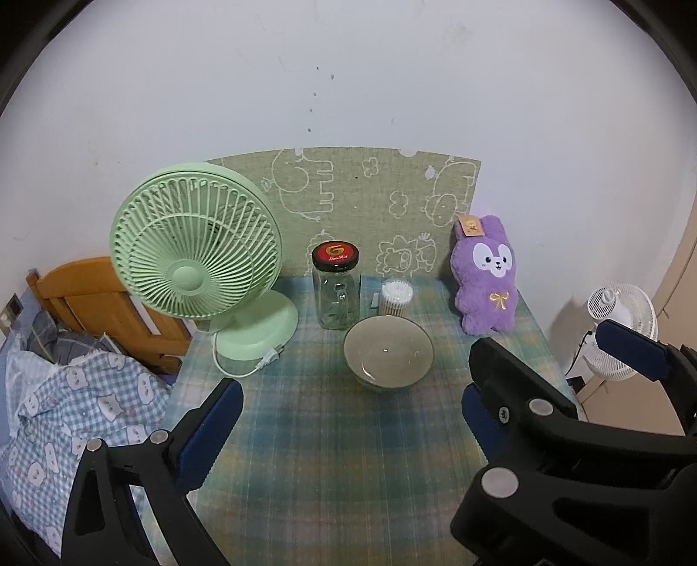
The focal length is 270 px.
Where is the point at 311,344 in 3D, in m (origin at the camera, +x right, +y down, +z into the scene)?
(-0.068, 0.069, 0.448)

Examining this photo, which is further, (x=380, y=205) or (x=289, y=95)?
(x=380, y=205)

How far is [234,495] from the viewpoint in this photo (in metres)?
0.26

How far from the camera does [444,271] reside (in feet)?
1.83

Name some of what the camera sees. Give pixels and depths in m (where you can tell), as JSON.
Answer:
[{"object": "plaid-covered table", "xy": [331, 457], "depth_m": 0.306}, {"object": "pale ceramic bowl", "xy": [388, 353], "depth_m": 0.398}, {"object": "green desk fan", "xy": [196, 270], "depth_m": 0.242}, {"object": "cotton-swab tub", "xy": [397, 296], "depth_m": 0.431}, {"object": "glass jar", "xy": [336, 292]}, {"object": "purple plush rabbit", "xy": [488, 283], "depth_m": 0.425}]

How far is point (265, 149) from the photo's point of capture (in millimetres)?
378

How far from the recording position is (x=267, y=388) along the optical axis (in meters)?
0.38

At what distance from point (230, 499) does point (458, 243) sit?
546 mm

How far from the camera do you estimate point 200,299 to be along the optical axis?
0.899 feet

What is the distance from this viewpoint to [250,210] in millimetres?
241

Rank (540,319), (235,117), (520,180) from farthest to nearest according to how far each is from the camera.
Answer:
1. (540,319)
2. (520,180)
3. (235,117)

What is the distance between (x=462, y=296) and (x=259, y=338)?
14.32 inches

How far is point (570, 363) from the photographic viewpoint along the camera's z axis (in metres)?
0.58

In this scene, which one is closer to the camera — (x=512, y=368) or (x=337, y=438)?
(x=512, y=368)

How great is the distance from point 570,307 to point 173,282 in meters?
0.99

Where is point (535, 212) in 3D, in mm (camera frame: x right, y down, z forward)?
(394, -195, 452)

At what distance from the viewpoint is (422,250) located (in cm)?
52.5

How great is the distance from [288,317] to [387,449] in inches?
11.04
